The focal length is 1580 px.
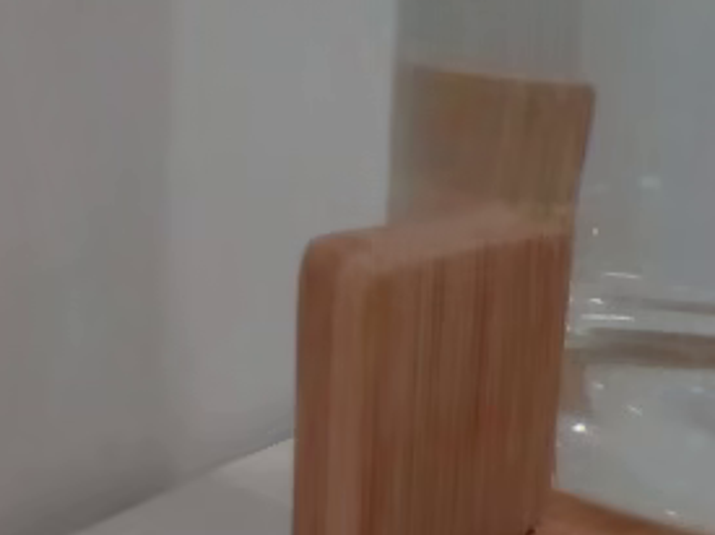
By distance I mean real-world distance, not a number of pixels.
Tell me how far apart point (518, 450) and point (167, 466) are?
0.27 m

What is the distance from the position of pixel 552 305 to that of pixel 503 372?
0.037ft

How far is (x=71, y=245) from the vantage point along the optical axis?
0.41 meters

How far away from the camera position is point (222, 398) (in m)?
0.47

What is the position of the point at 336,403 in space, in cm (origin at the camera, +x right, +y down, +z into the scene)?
(-0.2, 1.6, 18.5)

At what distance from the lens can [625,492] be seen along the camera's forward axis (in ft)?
0.70

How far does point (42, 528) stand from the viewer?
42.1 cm

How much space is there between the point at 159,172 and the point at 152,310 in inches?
1.54

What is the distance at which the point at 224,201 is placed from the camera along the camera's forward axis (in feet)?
1.47

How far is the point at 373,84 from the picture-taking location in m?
0.49

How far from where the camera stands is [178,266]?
438mm

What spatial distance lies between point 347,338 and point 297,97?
28.3 centimetres

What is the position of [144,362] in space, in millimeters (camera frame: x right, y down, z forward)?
(-59, 26, 437)

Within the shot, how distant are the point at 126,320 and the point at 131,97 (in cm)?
6.1

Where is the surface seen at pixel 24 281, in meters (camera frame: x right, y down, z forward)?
(-0.083, 0.004, 0.395)

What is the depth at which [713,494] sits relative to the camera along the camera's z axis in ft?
0.70

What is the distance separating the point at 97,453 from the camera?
432mm

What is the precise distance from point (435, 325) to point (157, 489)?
28.1 centimetres
